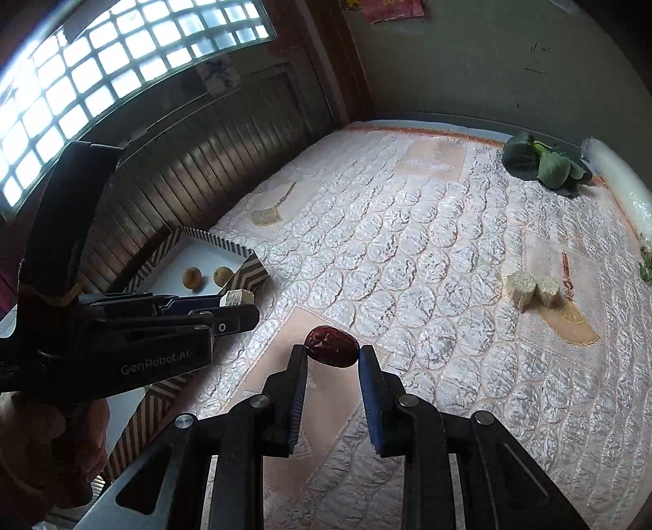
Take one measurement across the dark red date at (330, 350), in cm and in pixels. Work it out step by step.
Actual span ≈ 1.9 cm
Edges: (325, 364), (339, 329)
Apparent span = sqrt((339 - 325)^2 + (364 - 329)^2) = 38 px
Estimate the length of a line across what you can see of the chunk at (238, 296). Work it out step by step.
Actual span ≈ 2.6 cm
Edges: (220, 298), (254, 296)
Apparent span = sqrt((254 - 220)^2 + (298 - 296)^2) = 34 px
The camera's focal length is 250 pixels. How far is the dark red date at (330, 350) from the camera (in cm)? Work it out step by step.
Depth = focal length * actual span / apparent span = 250 * 1.9 / 38 = 12.5 cm
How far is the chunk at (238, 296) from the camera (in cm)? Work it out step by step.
Depth = focal length * actual span / apparent span = 250 * 2.6 / 34 = 19.1 cm
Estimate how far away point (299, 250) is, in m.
0.281
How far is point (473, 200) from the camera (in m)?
0.251
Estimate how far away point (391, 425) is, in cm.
7.0
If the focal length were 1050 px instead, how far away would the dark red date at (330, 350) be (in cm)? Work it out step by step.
Depth = focal length * actual span / apparent span = 1050 * 1.9 / 38 = 52.5 cm
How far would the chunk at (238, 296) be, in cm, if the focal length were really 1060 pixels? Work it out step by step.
Depth = focal length * actual span / apparent span = 1060 * 2.6 / 34 = 81.1 cm
